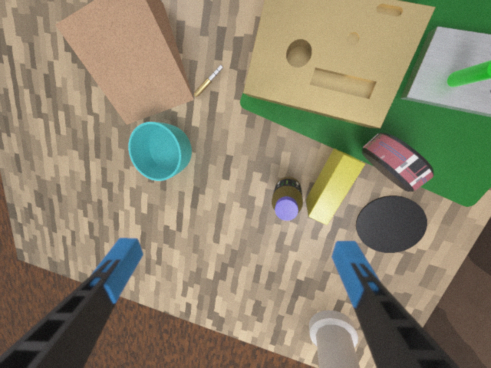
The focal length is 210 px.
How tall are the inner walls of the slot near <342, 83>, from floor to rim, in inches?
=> 0.4 inches
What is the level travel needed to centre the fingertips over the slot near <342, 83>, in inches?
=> 5.5 inches
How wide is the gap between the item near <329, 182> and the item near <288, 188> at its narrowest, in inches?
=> 0.5 inches
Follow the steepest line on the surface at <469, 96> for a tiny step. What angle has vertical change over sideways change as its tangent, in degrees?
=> 0°
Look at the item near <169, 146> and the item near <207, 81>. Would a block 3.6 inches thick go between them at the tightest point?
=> no
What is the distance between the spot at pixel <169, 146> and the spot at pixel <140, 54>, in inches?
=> 5.9 inches
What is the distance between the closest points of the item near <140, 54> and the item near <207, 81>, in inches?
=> 0.2 inches
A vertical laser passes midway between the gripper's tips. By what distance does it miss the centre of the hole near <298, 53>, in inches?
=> 6.0 inches
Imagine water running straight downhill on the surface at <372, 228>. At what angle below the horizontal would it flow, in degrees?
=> 0°
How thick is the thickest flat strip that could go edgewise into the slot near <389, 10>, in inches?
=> 0.4 inches
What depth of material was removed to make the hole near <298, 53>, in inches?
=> 1.1 inches
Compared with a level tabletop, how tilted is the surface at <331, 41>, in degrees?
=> 0°
